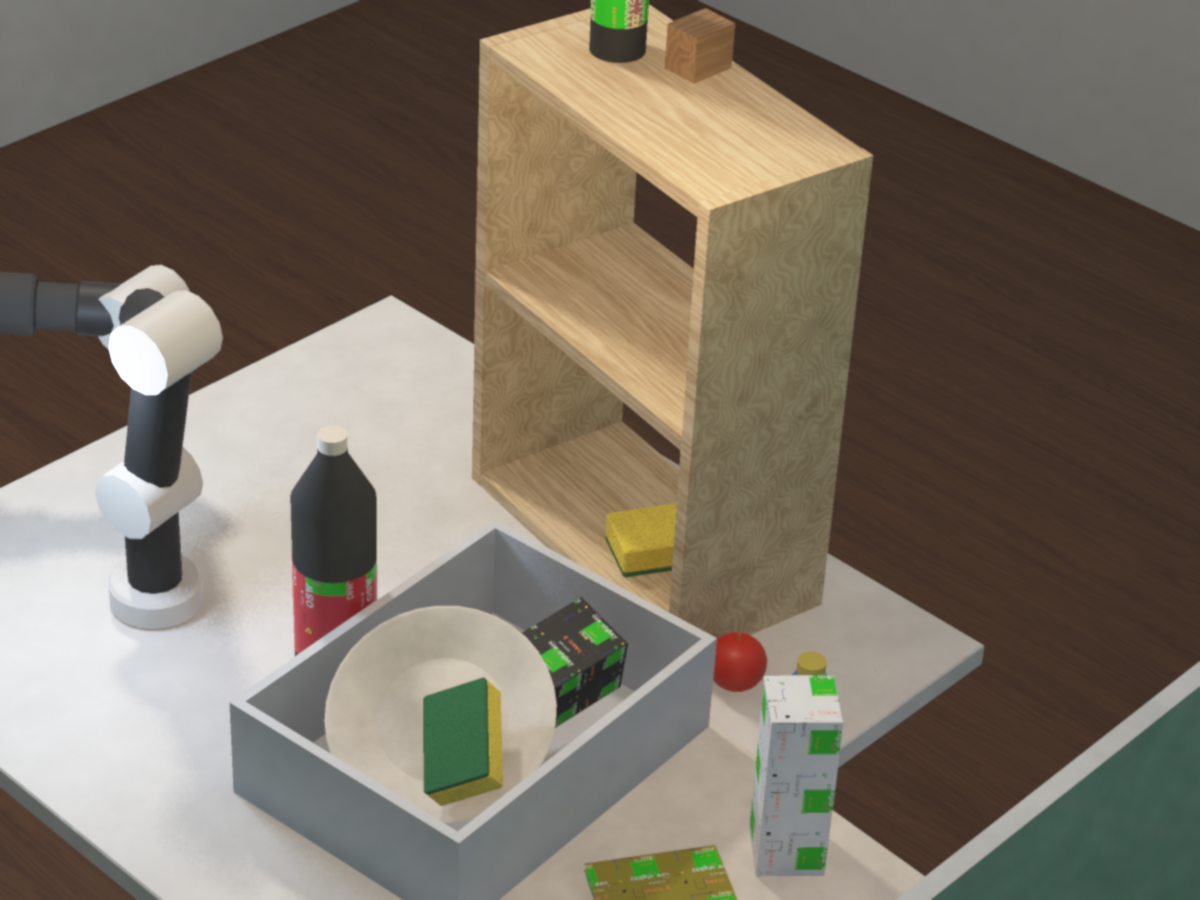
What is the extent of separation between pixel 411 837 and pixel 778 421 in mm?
593

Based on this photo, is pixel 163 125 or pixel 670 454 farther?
pixel 163 125

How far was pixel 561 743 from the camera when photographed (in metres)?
2.904

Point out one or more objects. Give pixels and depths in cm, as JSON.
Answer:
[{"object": "bottle", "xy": [331, 541], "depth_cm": 282.9}, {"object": "plate", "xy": [425, 666], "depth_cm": 281.2}]

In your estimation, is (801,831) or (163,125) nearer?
(801,831)

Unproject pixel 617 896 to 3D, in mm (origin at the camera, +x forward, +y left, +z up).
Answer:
(2717, -17, -433)

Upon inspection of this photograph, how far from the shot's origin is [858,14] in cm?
555.9

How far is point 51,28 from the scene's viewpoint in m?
5.209

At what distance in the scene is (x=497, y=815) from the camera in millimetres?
2649

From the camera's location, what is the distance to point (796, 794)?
8.856 ft

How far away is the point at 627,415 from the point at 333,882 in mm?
1976

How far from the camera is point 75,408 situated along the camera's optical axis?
4573 mm

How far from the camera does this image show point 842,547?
14.299 feet

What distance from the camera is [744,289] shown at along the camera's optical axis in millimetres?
2769

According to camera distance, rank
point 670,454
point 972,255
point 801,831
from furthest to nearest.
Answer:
point 972,255 > point 670,454 > point 801,831

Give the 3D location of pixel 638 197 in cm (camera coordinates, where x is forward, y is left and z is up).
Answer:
(519.5, -7.1, 46.8)

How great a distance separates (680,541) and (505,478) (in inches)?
15.22

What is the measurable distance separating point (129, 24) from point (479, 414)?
2.398 m
